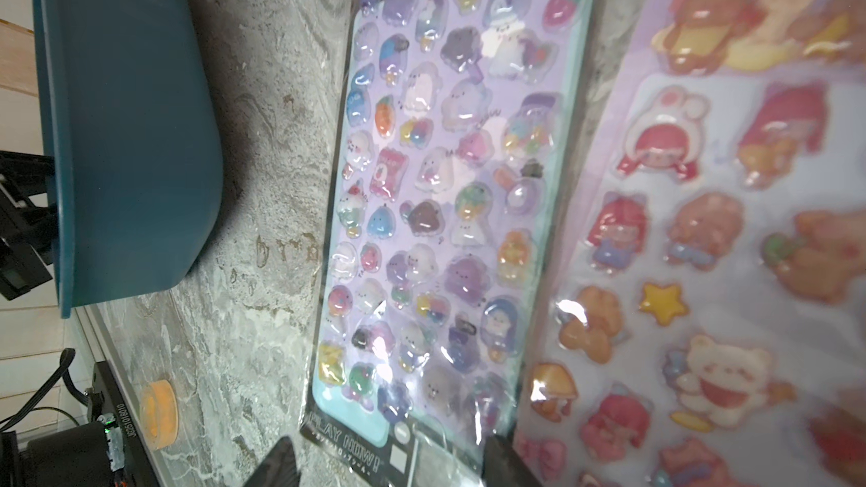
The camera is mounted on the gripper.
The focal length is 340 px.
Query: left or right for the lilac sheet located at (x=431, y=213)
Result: Right
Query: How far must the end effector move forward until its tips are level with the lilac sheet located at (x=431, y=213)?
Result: 52 millimeters
